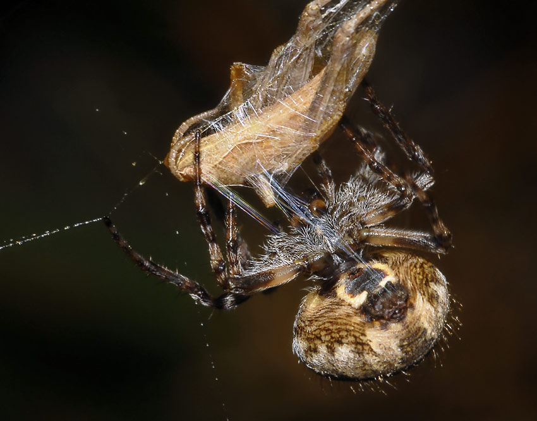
**The spider @ column 342, row 263 — depth in mm? Digits only.**
37

**The spider @ column 342, row 263: how wide in mm? Digits only.**
15

